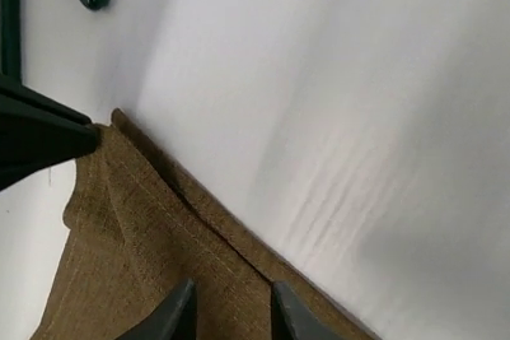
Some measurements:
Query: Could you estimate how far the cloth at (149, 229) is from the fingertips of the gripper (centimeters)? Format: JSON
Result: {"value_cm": 9.1}
